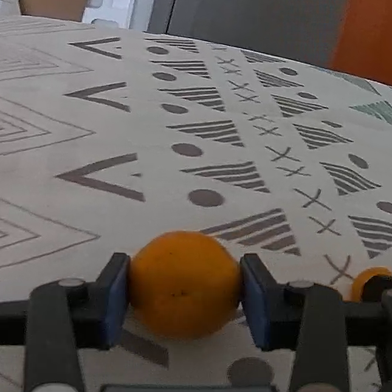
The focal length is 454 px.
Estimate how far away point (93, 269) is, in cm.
17.5
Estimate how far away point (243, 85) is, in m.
0.358
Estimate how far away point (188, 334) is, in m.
0.131
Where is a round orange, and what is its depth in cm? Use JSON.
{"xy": [185, 284], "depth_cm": 12.9}
